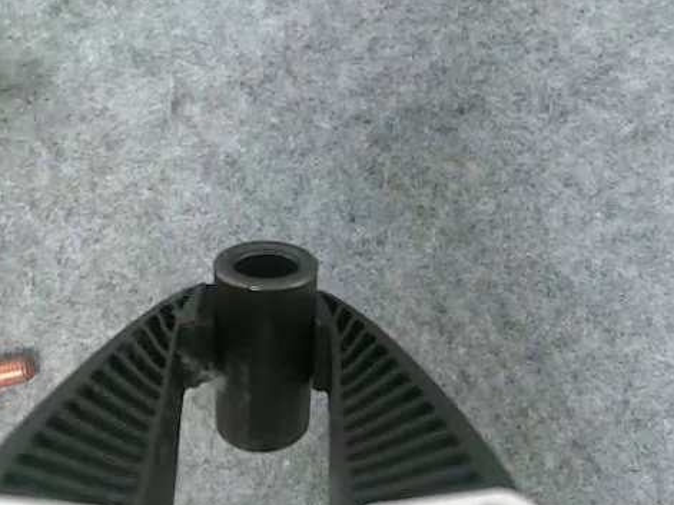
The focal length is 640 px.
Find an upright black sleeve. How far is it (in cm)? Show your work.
Pixel: (265, 338)
Opposite edges: (239, 447), (254, 242)
Size in pixels = √((254 − 239)² + (447 − 242)²) = 206 px
Physical size ≈ 4.2 cm
Depth = focal length × physical size ÷ size in pixels = 640 × 4.2 ÷ 206 = 13.0 cm
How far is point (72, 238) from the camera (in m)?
0.250
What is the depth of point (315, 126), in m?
0.247
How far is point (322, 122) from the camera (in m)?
0.247
